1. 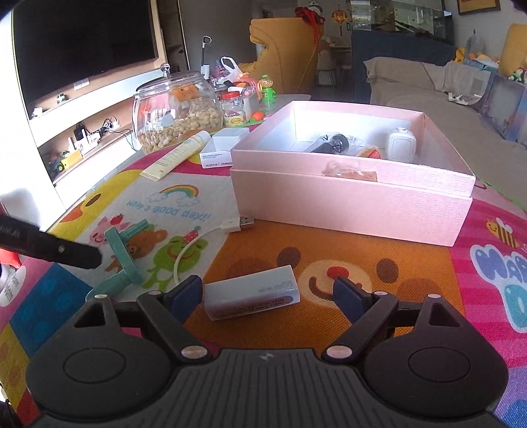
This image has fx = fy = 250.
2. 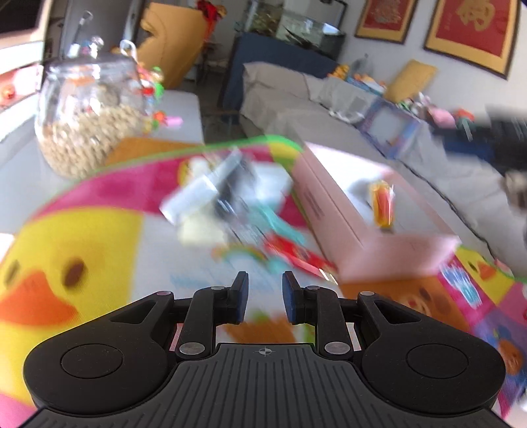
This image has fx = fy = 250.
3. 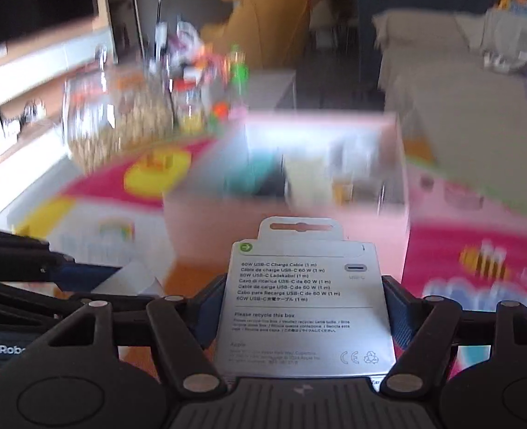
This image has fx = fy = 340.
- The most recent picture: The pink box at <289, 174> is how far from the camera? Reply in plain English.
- Seen from the camera, the pink box at <289, 174> lies at a depth of 346 millimetres.
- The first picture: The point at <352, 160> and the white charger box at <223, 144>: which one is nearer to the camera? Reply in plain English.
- Of the point at <352, 160> and the white charger box at <223, 144>, the lower depth value goes to the point at <352, 160>.
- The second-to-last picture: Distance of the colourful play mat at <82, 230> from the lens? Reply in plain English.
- Looking through the camera, the colourful play mat at <82, 230> is about 187 millimetres away.
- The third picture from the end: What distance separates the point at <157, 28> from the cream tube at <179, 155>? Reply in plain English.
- The vector from the point at <157, 28> to the cream tube at <179, 155> has a length of 2720 millimetres.
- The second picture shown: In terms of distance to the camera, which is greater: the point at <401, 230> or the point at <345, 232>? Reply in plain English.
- Between the point at <401, 230> and the point at <345, 232>, the object deeper in the scene is the point at <401, 230>.
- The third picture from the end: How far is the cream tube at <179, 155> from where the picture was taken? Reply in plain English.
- From the look of it, the cream tube at <179, 155> is 347 millimetres from the camera.
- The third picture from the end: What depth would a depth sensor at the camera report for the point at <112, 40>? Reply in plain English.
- The distance from the camera to the point at <112, 40> is 1471 millimetres.
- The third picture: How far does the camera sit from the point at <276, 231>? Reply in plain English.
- The distance between the lens and the point at <276, 231> is 154 millimetres.
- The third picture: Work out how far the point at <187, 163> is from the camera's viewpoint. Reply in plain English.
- The point at <187, 163> is at a depth of 489 millimetres.
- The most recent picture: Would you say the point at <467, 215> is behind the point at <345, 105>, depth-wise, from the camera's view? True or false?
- false
